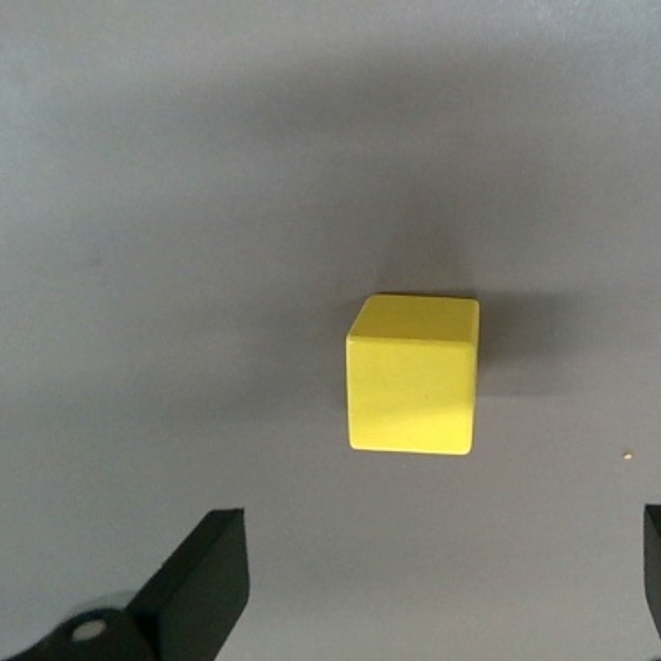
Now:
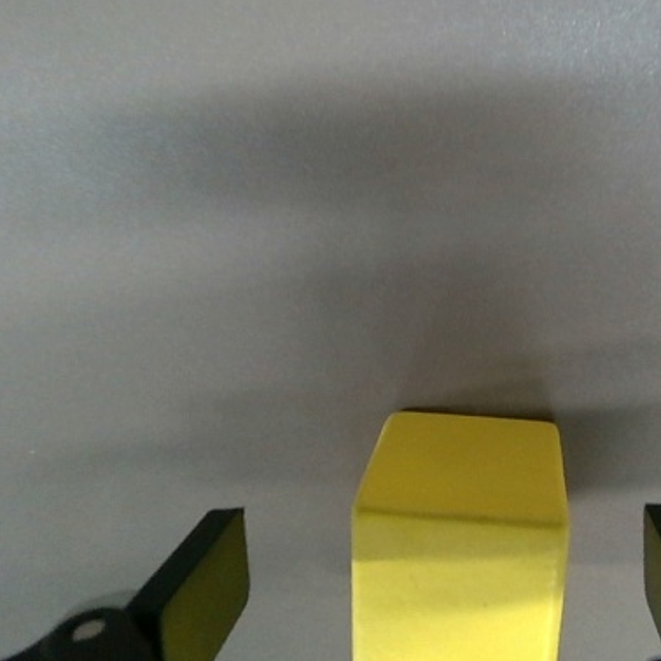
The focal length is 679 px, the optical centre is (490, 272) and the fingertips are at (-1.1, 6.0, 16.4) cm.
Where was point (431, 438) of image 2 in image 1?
[395, 307]
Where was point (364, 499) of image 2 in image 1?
[355, 332]
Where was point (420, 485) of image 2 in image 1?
[387, 328]
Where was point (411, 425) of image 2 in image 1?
[383, 302]
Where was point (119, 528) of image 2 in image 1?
[197, 373]
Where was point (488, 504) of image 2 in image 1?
[428, 336]
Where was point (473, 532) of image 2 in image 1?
[419, 350]
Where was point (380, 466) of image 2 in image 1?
[363, 321]
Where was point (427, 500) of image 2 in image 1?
[391, 335]
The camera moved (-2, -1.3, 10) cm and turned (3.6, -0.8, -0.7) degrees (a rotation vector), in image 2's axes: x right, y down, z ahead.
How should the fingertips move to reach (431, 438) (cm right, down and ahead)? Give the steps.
In image 1: (395, 307)
Lens distortion: small
Without the rotation = (395, 307) rotated by (-3.6, 0.8, 0.7) degrees = (404, 349)
Disparity in y = 349 - 438 = -89 px
Pixels from centre = 349 - 272 = 77 px
Depth = (focal length × move down - pixels from centre × move ahead) / disparity = (679 × (-1.3) - 77 × 10) / (-89) = (-882.7 - 770) / (-89) = -1652.7 / (-89) = 18.6 cm
Right of the camera = (x - centre x) × depth / focal length = (431 - 490) × 18.6 / 679 = -1.6 cm
Down from the camera = (y - centre y) × depth / focal length = (438 - 272) × 18.6 / 679 = 4.5 cm
From the fingertips = (right, down, depth) - fingertips = (-1.6, 4.5, 18.6) - (-1.1, 6.0, 16.4) = (-0.5, -1.5, 2.2) cm
Is that point where the fingertips would close? no
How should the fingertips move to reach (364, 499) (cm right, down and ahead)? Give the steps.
In image 1: (355, 332)
Lens distortion: small
Without the rotation = (355, 332) rotated by (-3.6, 0.8, 0.7) degrees = (363, 373)
Disparity in y = 373 - 499 = -126 px
Pixels from centre = 373 - 272 = 101 px
Depth = (focal length × move down - pixels from centre × move ahead) / disparity = (679 × (-1.3) - 101 × 10) / (-126) = (-882.7 - 1010) / (-126) = -1892.7 / (-126) = 15.0 cm
Right of the camera = (x - centre x) × depth / focal length = (364 - 490) × 15.0 / 679 = -2.8 cm
Down from the camera = (y - centre y) × depth / focal length = (499 - 272) × 15.0 / 679 = 5.0 cm
From the fingertips = (right, down, depth) - fingertips = (-2.8, 5.0, 15.0) - (-1.1, 6.0, 16.4) = (-1.7, -1.0, -1.4) cm
Is that point where the fingertips would close? maybe
